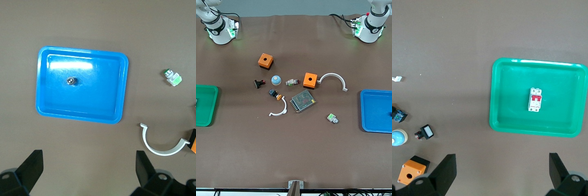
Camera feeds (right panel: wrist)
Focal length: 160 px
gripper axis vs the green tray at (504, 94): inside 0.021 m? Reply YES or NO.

NO

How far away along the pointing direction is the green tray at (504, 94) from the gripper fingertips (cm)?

approximately 42.6 cm

